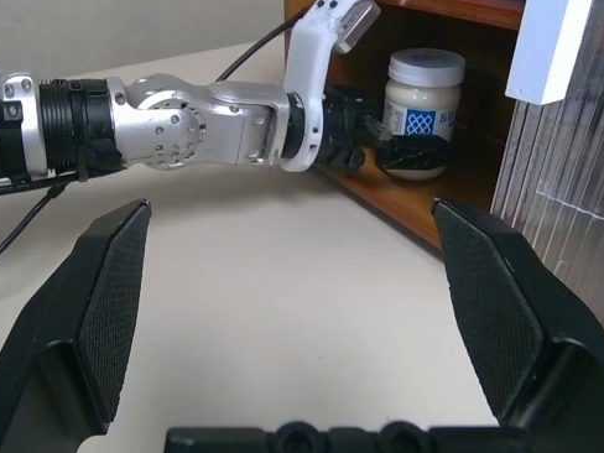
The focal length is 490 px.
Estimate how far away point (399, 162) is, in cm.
35.9
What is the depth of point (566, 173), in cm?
24.3
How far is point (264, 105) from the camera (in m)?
0.322
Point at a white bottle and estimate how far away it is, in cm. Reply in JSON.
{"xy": [422, 89], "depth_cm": 34.3}
